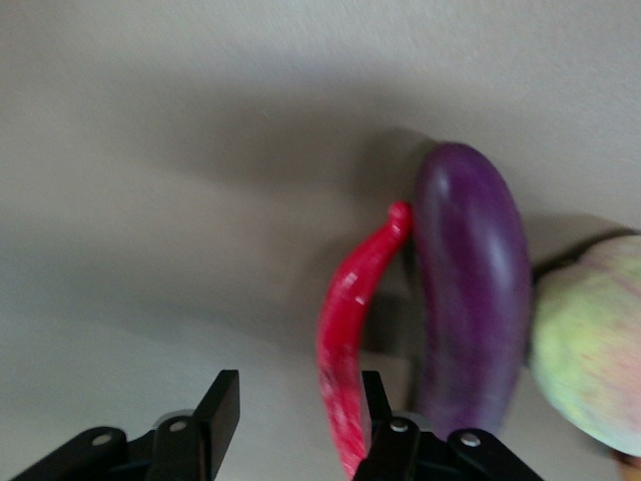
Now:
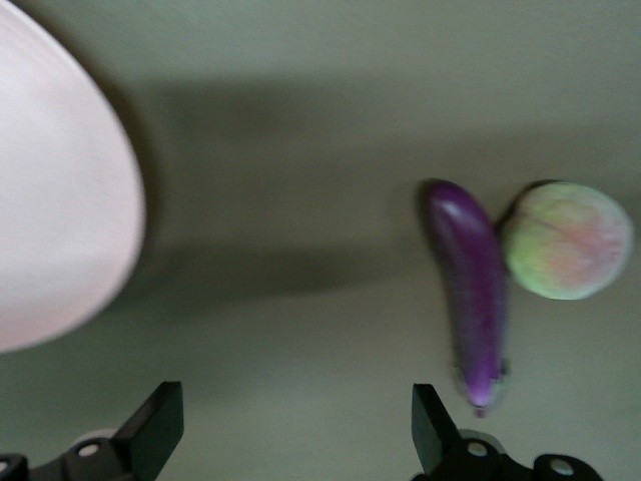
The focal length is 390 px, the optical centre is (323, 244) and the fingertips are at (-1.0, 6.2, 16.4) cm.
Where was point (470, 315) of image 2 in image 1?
[440, 398]
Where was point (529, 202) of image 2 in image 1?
[610, 251]
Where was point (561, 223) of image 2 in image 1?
out of view
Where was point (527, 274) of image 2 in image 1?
[564, 368]
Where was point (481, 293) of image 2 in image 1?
[468, 368]
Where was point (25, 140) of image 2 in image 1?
out of view
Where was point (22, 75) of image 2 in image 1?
out of view
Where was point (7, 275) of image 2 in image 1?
out of view
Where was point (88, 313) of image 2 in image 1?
out of view
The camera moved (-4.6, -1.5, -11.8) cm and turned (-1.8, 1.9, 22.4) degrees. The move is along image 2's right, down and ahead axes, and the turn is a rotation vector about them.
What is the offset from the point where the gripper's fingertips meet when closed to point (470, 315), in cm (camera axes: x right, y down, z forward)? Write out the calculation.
In image 1: (440, 398)
Lens distortion: small
Corrected for the turn = (440, 398) rotated by (1.8, -1.9, -22.4) degrees = (472, 330)
Shift in y = 330 - 315 = 15 px
Pixels from centre = 330 - 244 = 86 px
Depth = (focal length * move down - pixels from centre * move ahead) / shift = (390 * (-1.5) - 86 * (-11.8)) / 15 = (-585 - (-1014.8)) / 15 = 429.8 / 15 = 28.7 cm
Right of the camera = (x - centre x) * depth / focal length = (470 - 323) * 28.7 / 390 = 10.8 cm
Down from the camera = (y - centre y) * depth / focal length = (315 - 244) * 28.7 / 390 = 5.2 cm
Offset = (right, down, depth) - fingertips = (10.8, 5.2, 28.7) - (-1.0, 6.2, 16.4) = (11.8, -1.0, 12.3) cm
If I closed now, would that point be between the fingertips? no
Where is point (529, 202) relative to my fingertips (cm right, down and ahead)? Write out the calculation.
In image 1: (610, 251)
Lens distortion: small
Corrected for the turn = (610, 251) rotated by (1.8, -1.9, -22.4) degrees = (571, 134)
Shift in y = 134 - 202 = -68 px
Pixels from centre = 134 - 244 = -110 px
Depth = (focal length * move down - pixels from centre * move ahead) / shift = (390 * (-1.5) - (-110) * (-11.8)) / (-68) = (-585 - 1298) / (-68) = -1883 / (-68) = 27.7 cm
Right of the camera = (x - centre x) * depth / focal length = (529 - 323) * 27.7 / 390 = 14.6 cm
Down from the camera = (y - centre y) * depth / focal length = (202 - 244) * 27.7 / 390 = -3.0 cm
Offset = (right, down, depth) - fingertips = (14.6, -3.0, 27.7) - (-1.0, 6.2, 16.4) = (15.6, -9.2, 11.3) cm
If I closed now, would that point be between the fingertips? no
